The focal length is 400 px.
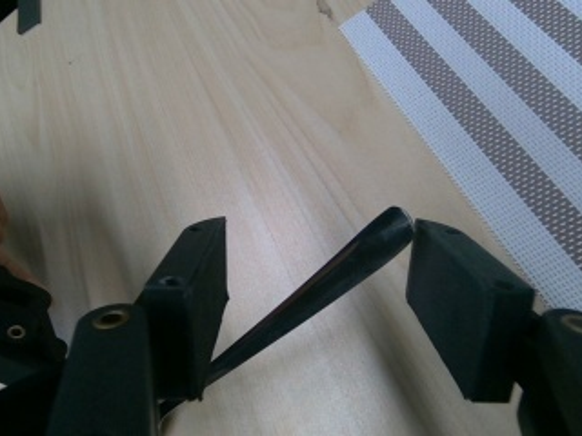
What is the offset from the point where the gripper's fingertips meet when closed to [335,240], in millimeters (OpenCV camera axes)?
(13, 3, 51)

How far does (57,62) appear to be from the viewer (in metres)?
0.27

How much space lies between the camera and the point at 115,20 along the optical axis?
260 millimetres

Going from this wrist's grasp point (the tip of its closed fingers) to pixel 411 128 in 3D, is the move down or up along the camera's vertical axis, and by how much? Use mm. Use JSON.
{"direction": "up", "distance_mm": 44}

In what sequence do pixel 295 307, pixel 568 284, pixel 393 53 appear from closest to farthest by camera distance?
1. pixel 295 307
2. pixel 568 284
3. pixel 393 53

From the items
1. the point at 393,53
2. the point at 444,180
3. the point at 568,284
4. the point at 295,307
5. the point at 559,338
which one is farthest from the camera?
the point at 393,53

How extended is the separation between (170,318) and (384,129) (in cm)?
12.7

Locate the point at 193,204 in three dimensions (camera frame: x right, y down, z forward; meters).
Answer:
(-0.048, -0.007, 0.194)

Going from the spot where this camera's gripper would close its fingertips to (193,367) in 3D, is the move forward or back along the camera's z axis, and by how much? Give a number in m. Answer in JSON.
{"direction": "back", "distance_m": 0.037}

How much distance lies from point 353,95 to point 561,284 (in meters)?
0.11

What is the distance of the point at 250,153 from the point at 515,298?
143 millimetres

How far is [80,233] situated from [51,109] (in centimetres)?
10.1

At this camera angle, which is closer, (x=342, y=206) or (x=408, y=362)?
(x=408, y=362)

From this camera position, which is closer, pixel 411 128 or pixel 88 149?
pixel 411 128

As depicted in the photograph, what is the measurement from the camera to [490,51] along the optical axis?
6.35 inches

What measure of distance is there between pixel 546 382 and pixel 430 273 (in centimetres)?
3.2

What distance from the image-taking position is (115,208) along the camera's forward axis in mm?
213

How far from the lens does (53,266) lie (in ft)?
0.72

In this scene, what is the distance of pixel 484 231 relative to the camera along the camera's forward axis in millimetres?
144

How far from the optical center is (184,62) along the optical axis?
0.23 meters

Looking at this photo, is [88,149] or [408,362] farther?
[88,149]

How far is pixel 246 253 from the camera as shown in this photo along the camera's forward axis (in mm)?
176

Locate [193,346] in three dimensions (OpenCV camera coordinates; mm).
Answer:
(-18, 24, 74)

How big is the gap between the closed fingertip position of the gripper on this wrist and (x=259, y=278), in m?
0.06

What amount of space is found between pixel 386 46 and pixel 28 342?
184 mm

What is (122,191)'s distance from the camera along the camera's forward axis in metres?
0.21

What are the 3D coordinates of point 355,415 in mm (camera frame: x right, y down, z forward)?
(23, 71, 142)
